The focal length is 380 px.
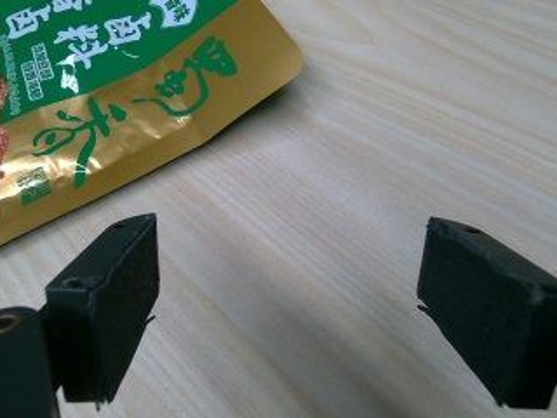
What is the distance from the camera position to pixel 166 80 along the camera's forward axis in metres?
0.172

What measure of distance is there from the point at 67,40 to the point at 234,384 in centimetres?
18.2

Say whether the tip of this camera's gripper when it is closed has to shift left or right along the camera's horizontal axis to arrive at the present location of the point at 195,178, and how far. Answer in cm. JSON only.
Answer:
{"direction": "left", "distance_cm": 3.5}

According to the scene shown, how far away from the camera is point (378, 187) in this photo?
14.5cm

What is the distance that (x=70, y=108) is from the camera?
0.554 ft

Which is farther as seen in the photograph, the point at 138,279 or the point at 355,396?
the point at 355,396

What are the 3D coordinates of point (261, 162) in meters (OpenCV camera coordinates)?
(-0.007, -0.019, 0.155)

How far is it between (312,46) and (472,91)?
0.234ft

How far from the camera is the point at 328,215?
0.466 ft

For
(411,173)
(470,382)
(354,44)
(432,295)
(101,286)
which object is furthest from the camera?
(354,44)

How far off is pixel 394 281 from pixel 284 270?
3.7cm

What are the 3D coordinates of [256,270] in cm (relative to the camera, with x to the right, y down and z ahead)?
(-0.8, 2.2, 13.6)

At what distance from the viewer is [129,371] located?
0.126 m

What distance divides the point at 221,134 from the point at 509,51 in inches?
4.92

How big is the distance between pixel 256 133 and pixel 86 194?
0.077m

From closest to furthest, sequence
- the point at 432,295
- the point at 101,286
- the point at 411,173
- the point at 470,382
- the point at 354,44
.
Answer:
the point at 101,286 < the point at 432,295 < the point at 470,382 < the point at 411,173 < the point at 354,44

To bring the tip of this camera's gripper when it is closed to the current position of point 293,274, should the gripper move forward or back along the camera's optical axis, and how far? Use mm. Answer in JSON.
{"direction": "forward", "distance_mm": 21}

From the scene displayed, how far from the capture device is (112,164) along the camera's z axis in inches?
6.21

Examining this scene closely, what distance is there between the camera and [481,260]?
0.076 metres

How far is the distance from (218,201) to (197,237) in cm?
1.7

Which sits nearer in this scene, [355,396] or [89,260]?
[89,260]

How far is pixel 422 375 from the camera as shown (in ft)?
0.385

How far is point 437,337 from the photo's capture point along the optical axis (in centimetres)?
12.1

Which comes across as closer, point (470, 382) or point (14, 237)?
point (470, 382)

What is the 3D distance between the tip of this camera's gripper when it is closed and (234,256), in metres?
0.034

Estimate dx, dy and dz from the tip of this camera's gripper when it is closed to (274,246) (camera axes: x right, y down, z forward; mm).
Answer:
(-3, 7, 27)

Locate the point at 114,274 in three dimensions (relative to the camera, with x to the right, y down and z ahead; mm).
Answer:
(-30, 12, 67)
